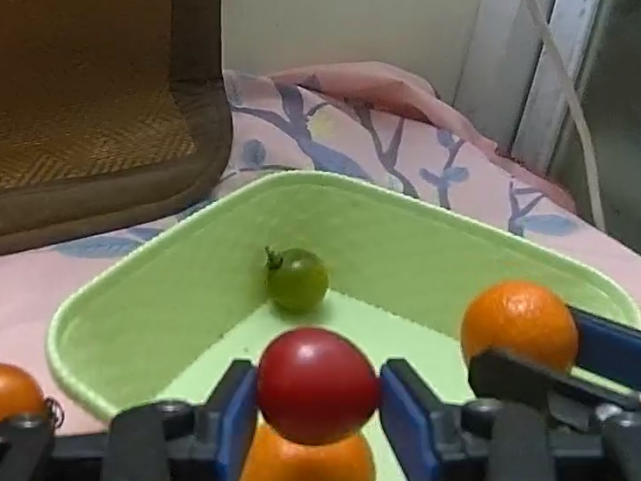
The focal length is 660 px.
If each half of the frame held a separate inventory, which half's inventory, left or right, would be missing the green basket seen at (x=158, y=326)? right
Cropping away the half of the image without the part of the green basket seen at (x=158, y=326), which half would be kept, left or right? left
